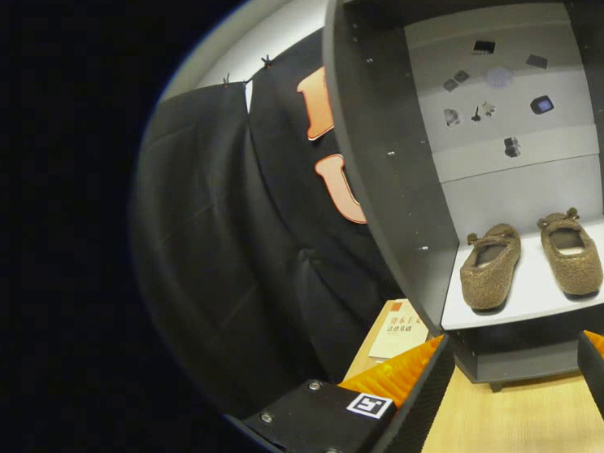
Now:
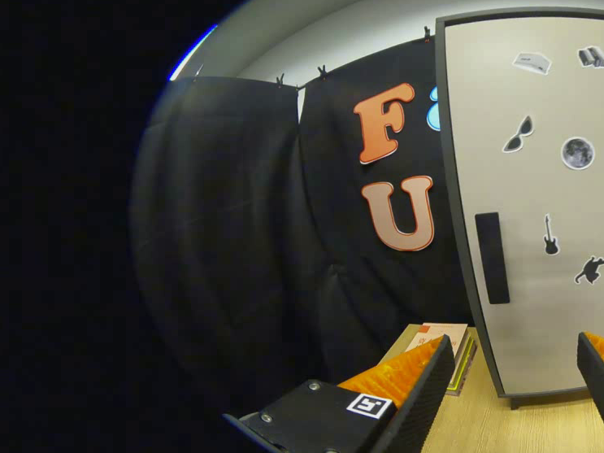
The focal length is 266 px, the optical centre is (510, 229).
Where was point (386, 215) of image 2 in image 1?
[342, 189]
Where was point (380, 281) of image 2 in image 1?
[355, 263]
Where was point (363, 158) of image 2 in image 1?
[311, 135]
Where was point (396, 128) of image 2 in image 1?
hidden
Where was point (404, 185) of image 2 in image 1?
hidden
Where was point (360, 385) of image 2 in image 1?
on the gripper
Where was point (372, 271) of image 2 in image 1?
[345, 253]
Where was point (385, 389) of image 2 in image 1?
on the gripper
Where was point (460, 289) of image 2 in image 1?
hidden
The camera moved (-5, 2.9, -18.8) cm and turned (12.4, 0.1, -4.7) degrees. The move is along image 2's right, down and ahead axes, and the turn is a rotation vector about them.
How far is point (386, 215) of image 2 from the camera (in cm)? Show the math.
Same point in image 1: (342, 189)
Lens distortion: too large to triangulate
Estimated depth ≈ 92.5 cm
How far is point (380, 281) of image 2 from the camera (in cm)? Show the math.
Same point in image 1: (355, 263)
Lens distortion: too large to triangulate
Estimated depth ≈ 101.3 cm
